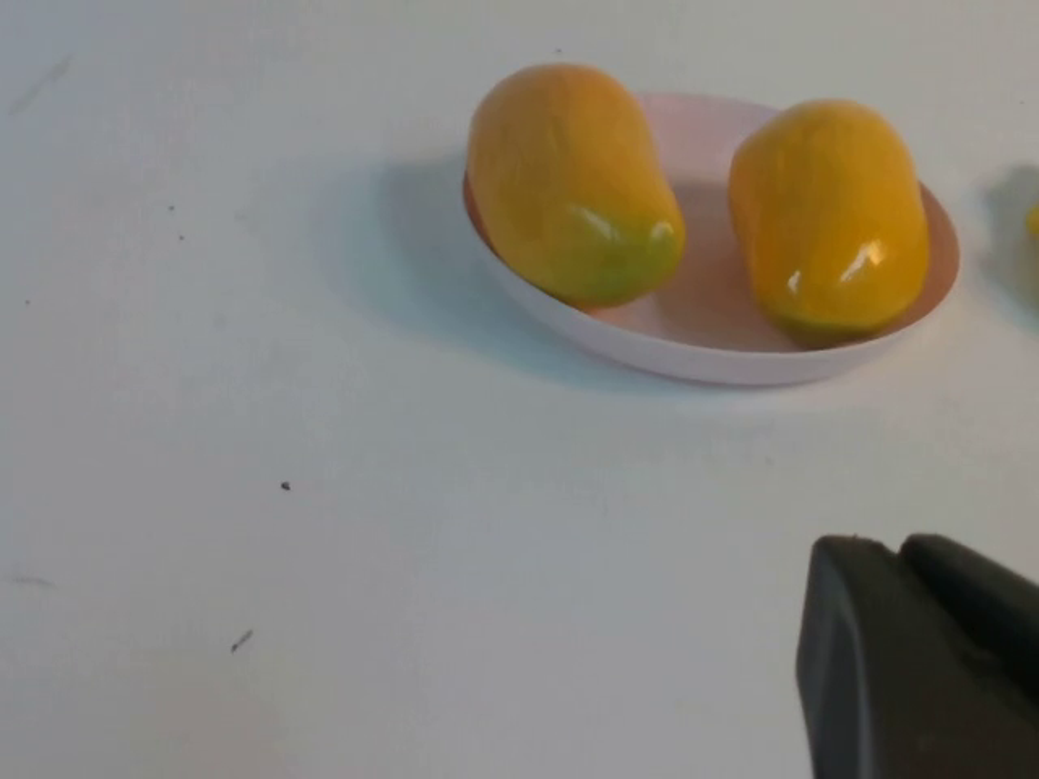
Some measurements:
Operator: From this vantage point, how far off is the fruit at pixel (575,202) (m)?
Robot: 0.309 metres.
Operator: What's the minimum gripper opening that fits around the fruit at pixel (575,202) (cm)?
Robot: 6.3 centimetres.
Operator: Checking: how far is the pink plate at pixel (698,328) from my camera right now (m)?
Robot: 0.347 metres.
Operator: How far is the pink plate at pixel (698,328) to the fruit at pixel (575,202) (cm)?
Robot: 7.0 centimetres.
